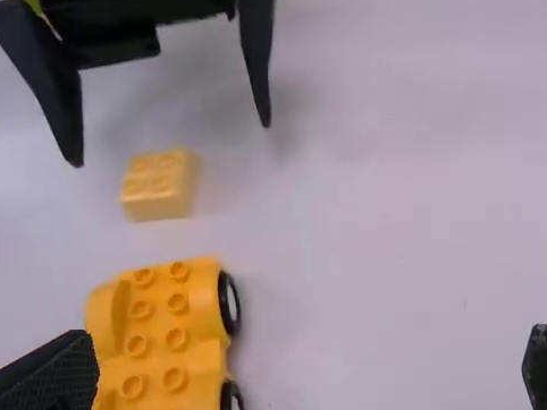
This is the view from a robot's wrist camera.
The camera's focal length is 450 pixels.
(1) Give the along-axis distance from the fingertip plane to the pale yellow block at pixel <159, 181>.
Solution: 149 mm
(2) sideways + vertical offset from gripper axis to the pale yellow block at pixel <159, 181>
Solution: 81 mm left, 29 mm down
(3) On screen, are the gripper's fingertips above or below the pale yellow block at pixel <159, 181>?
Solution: below
